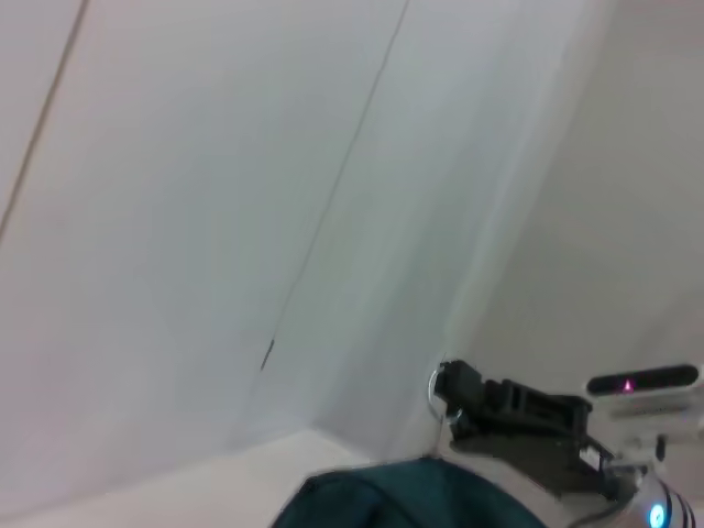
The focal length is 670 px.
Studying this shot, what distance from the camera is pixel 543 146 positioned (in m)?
1.35

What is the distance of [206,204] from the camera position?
1.706 feet

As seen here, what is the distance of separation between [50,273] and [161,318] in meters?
0.12

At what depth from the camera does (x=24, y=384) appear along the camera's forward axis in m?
0.44

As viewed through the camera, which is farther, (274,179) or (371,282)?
(371,282)

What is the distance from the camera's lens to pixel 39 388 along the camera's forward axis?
0.45m

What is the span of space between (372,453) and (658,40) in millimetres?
1064

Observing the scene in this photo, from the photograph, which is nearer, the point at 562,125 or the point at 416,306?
the point at 416,306

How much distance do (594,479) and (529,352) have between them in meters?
0.96

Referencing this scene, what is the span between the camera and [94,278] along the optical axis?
0.45 meters

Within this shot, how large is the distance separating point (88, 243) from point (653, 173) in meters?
1.29

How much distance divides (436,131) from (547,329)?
725mm

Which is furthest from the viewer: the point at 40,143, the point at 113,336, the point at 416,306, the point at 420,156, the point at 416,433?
the point at 416,433

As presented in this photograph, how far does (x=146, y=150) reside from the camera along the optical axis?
449 mm

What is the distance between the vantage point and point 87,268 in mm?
444

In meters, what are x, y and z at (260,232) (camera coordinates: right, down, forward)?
(-0.076, -0.031, 0.599)

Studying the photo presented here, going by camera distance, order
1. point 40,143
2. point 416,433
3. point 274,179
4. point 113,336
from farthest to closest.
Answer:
point 416,433 > point 274,179 > point 113,336 > point 40,143

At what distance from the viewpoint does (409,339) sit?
109.2 cm

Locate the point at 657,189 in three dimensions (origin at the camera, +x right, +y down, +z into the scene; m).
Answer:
(0.652, -0.161, 1.415)

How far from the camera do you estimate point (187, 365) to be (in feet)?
1.92

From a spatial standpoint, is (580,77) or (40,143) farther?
(580,77)

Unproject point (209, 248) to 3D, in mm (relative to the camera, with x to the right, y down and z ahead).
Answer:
(-110, -15, 546)

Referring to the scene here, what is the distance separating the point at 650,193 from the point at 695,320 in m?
0.28
